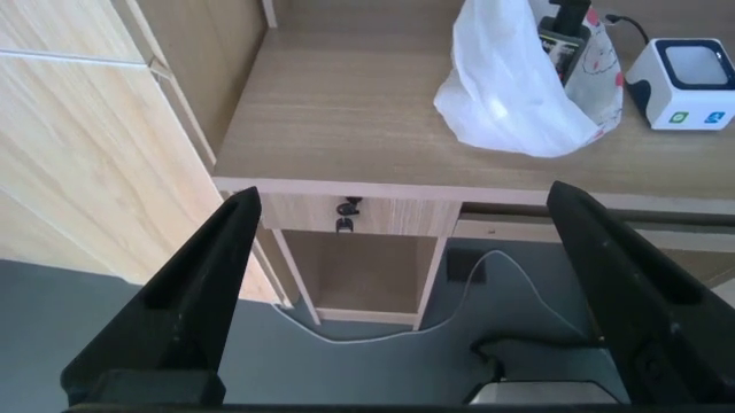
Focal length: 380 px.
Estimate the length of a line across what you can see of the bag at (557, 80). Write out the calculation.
Actual size ~ 21.3 cm
Opposite edges: (453, 64), (622, 91)
Apparent size = sqrt((622 - 453)**2 + (91 - 64)**2) = 171 px
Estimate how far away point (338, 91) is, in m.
0.54
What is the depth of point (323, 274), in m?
1.01
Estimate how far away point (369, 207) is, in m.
0.51
